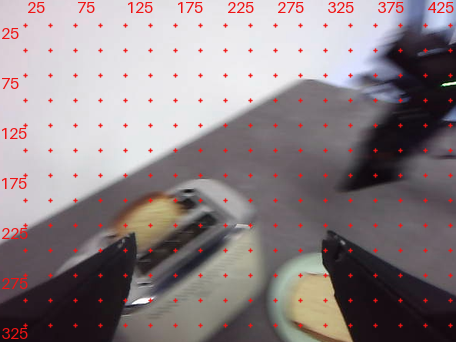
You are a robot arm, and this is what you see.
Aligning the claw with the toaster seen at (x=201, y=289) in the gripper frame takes 4.1 cm to the left and 25.1 cm down.
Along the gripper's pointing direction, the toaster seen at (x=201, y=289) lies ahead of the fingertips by 29.5 cm.
